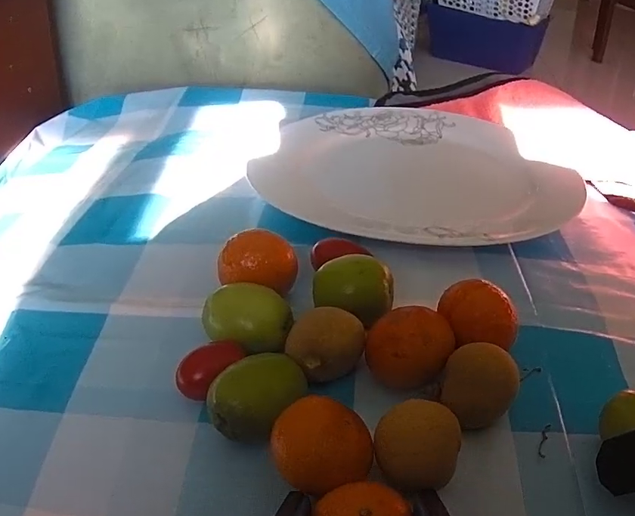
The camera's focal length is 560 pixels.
In camera coordinates, point (401, 107) has a depth of 43.2 centimeters.
From point (162, 515) to point (89, 231) it is 19.4 centimeters.
Measured from the camera, the closer of point (247, 212) and point (11, 32) is point (247, 212).
The distance between the lens and point (45, 54) is 46.1 centimeters.
Along the camera's viewing axis, point (162, 515) is 16.2 centimeters out.
The depth of point (89, 231) is 30.8 centimeters.
The z-distance from the camera to point (8, 434) is 18.9 centimeters.
The Euclidean distance from point (11, 32) to point (247, 212) measures 29.4 centimeters.
